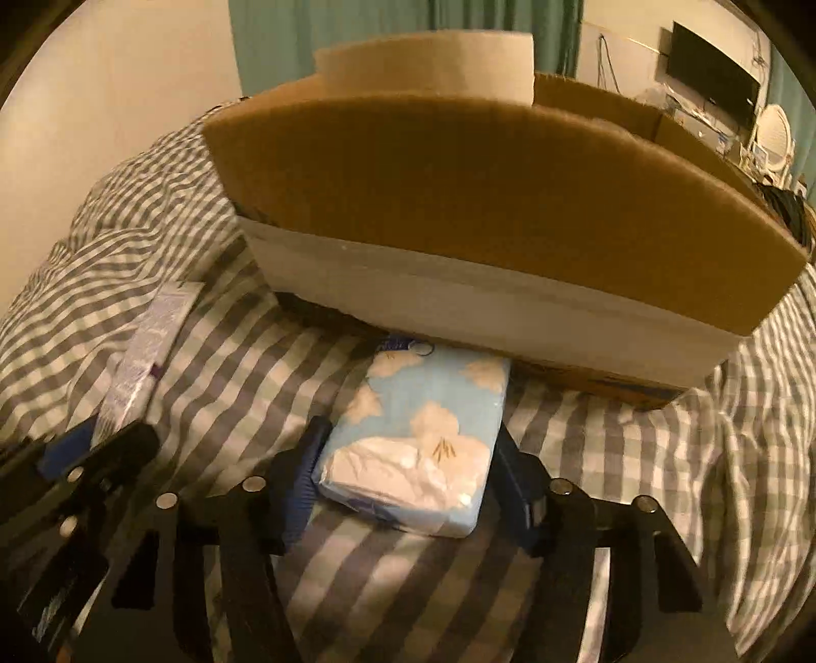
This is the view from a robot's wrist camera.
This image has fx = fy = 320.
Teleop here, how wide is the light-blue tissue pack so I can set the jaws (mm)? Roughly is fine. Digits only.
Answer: 51
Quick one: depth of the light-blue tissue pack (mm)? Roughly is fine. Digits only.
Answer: 90
